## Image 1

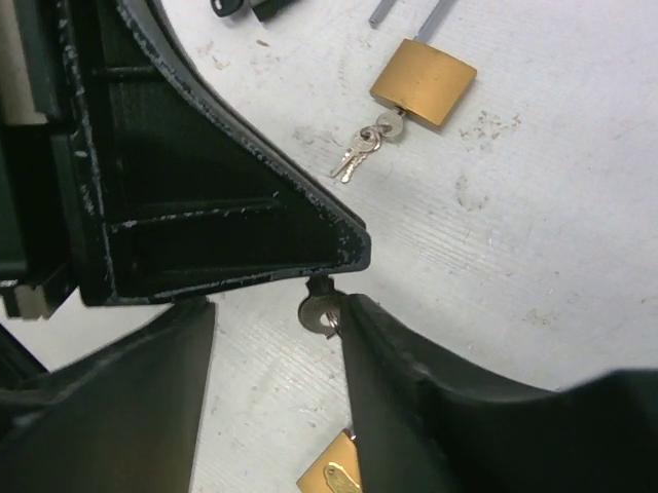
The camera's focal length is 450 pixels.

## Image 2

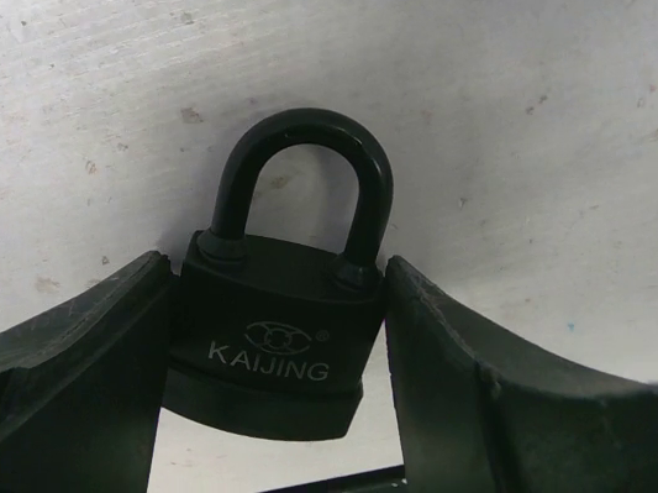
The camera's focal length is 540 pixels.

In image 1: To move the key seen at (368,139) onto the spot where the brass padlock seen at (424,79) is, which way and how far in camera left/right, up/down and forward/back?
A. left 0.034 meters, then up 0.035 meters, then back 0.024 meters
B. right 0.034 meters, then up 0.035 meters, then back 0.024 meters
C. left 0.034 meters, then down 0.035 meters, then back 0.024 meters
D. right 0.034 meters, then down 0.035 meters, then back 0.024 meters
B
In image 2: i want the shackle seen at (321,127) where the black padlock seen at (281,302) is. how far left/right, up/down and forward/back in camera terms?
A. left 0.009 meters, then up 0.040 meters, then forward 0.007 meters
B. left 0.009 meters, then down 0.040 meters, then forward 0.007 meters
B
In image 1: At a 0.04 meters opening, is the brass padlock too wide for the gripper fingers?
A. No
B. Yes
B
